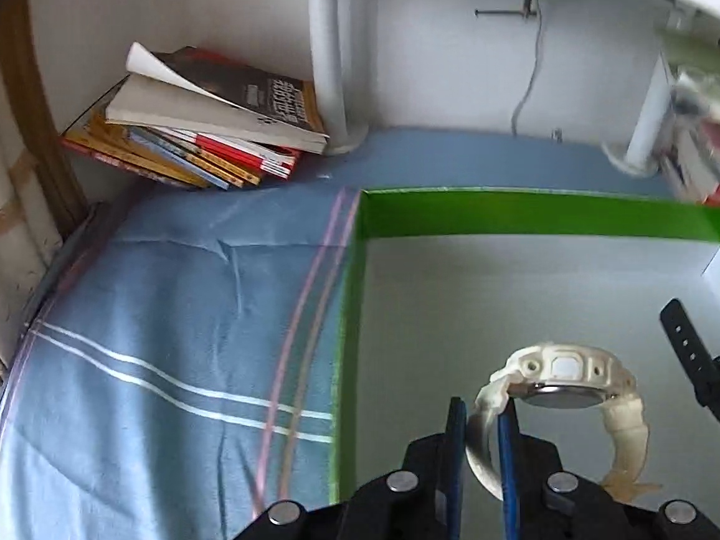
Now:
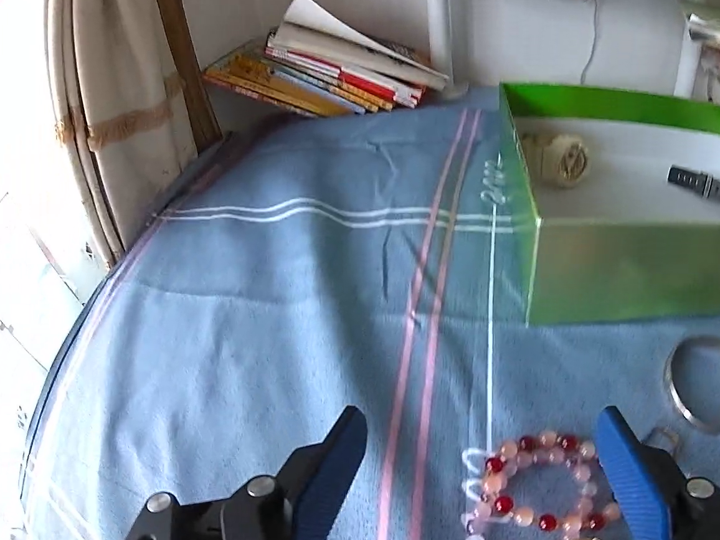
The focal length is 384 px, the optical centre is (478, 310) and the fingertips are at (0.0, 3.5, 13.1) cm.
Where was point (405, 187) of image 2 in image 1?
[245, 349]
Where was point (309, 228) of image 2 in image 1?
[143, 411]
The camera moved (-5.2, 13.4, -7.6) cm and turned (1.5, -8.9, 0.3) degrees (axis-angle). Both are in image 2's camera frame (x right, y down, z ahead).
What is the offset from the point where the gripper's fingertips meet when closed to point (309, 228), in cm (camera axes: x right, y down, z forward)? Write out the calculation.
Match in image 1: (143, 411)
Lens distortion: too large to triangulate
Depth ≈ 26.8 cm
Right of the camera ≈ -12.9 cm
Down from the camera ≈ -6.3 cm
Offset = (right, down, depth) - fingertips = (-12.9, -6.3, 26.8) - (0.0, 3.5, 13.1) = (-12.9, -9.8, 13.7) cm
Between the fingers? no
